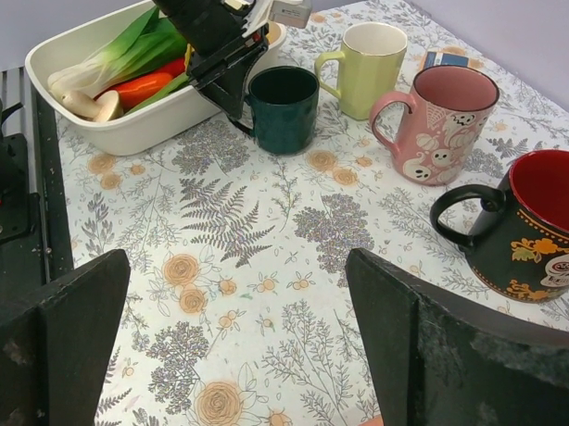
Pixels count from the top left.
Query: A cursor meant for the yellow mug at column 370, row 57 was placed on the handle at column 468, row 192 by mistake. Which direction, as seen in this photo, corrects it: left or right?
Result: left
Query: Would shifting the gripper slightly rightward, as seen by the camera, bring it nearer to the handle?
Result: yes
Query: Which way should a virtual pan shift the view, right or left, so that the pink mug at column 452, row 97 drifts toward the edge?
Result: left
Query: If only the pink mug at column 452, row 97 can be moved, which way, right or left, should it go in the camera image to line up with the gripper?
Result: left
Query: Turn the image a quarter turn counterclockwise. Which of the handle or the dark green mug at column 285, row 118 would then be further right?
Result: the handle
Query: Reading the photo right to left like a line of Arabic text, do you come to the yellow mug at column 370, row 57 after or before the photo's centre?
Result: before
